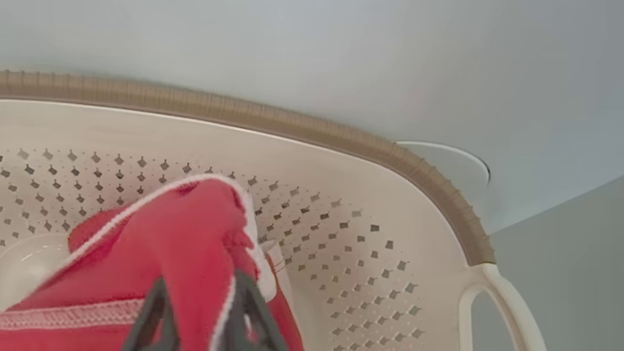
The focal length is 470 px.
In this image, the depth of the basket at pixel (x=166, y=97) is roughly 24.0 centimetres.
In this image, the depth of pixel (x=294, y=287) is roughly 32.9 centimetres.
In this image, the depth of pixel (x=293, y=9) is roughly 19.4 centimetres.
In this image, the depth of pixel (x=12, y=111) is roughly 20.2 centimetres.
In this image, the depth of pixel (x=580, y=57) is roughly 22.6 centimetres.
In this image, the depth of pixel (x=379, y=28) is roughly 20.5 centimetres.
